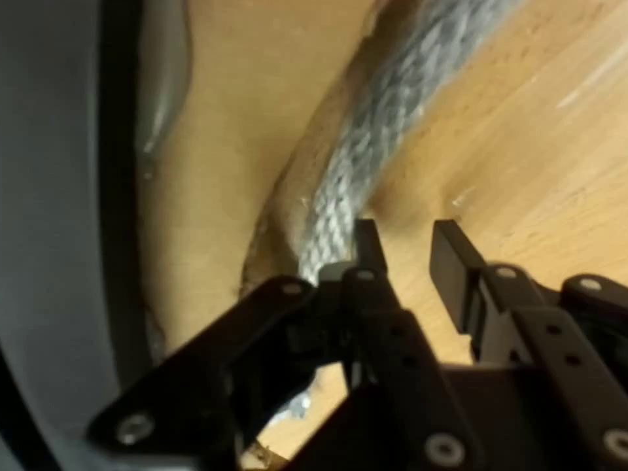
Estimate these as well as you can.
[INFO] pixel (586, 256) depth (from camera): 7 inches
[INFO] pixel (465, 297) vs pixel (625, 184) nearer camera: Pixel (465, 297)
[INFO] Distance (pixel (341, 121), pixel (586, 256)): 4 inches
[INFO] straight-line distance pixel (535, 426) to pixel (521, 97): 4 inches
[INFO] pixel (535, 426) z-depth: 3 inches
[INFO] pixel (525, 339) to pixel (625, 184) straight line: 4 inches
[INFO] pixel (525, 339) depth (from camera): 4 inches
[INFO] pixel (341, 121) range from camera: 6 inches
